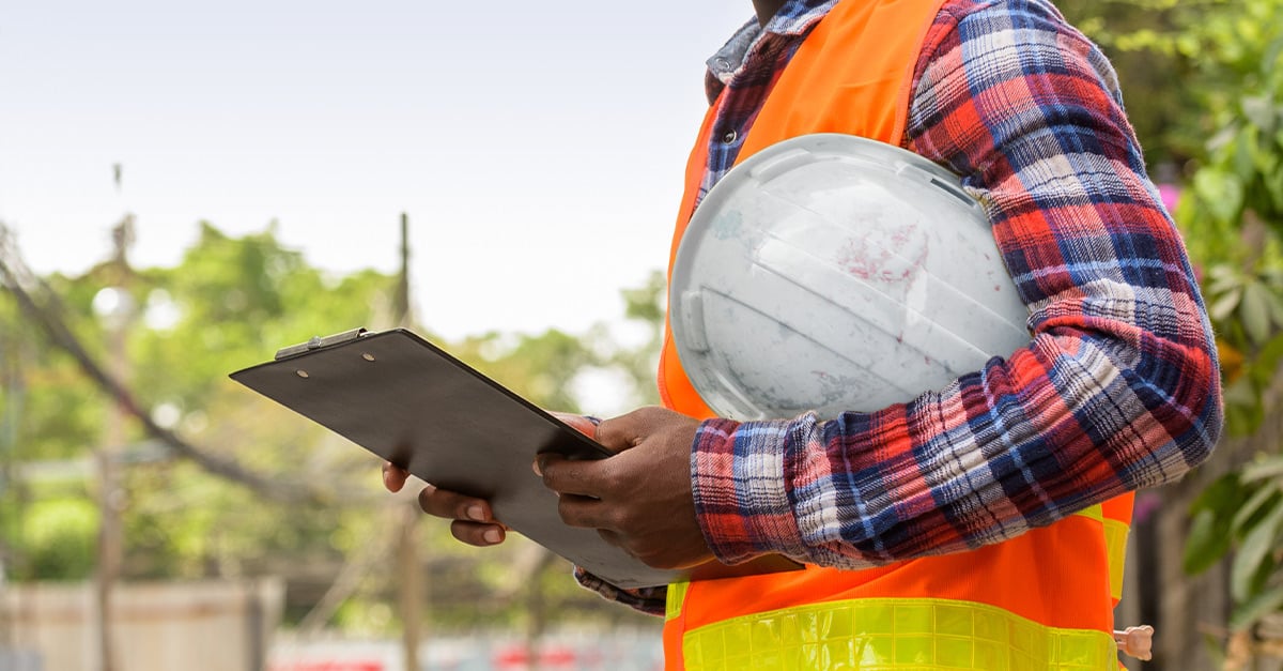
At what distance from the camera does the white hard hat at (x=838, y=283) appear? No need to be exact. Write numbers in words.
one hundred thirteen centimetres

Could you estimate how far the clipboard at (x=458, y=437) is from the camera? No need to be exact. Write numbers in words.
one hundred fifteen centimetres

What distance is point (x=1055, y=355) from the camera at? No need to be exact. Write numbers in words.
one hundred five centimetres

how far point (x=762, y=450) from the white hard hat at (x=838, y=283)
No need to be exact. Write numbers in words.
eleven centimetres

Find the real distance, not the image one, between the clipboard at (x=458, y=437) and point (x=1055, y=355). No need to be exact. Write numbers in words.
thirty-four centimetres

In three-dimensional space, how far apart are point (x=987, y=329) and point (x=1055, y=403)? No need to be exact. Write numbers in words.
eight centimetres

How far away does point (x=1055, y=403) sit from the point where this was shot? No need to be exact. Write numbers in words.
one hundred four centimetres

